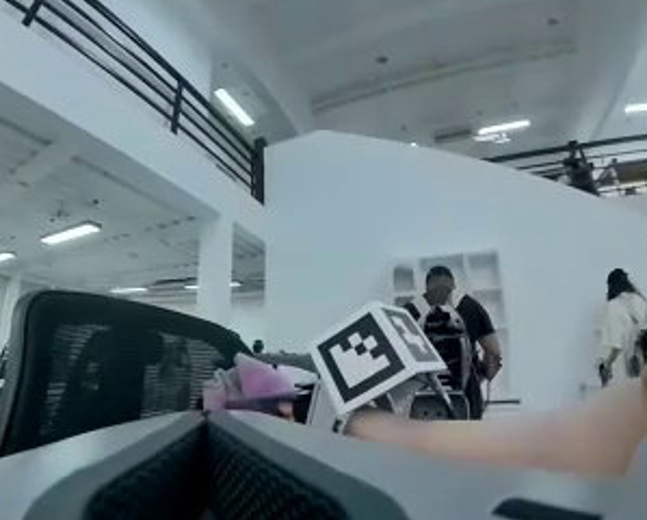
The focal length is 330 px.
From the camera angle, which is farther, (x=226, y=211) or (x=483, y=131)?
(x=483, y=131)

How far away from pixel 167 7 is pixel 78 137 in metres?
2.295

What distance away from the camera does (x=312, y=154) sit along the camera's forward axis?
3.589m

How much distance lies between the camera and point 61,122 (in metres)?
1.304

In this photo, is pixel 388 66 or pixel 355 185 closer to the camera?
pixel 355 185

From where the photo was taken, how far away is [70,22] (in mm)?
1405

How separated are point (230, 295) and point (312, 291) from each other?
812 millimetres

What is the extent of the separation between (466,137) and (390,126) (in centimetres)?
157.3

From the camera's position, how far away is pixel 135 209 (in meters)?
2.896

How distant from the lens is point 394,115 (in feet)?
21.018

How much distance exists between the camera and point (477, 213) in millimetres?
2928

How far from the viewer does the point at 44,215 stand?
8.771 feet

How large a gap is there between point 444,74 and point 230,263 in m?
4.990

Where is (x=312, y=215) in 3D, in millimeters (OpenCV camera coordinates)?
(-101, -455, 3397)

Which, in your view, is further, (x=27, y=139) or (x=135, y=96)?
(x=135, y=96)

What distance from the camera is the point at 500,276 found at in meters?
2.697

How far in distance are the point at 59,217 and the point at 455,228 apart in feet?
13.227

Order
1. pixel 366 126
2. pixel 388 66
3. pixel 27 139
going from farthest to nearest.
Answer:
pixel 366 126 → pixel 388 66 → pixel 27 139

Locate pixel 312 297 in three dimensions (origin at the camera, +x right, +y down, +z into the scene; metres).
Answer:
(-0.094, 0.359, 3.159)

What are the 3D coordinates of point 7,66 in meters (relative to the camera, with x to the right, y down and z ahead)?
(-1.431, -0.994, 0.931)

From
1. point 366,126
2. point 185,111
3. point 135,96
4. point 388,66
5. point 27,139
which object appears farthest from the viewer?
point 366,126

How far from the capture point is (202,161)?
8.163ft

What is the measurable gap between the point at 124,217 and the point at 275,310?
1953mm
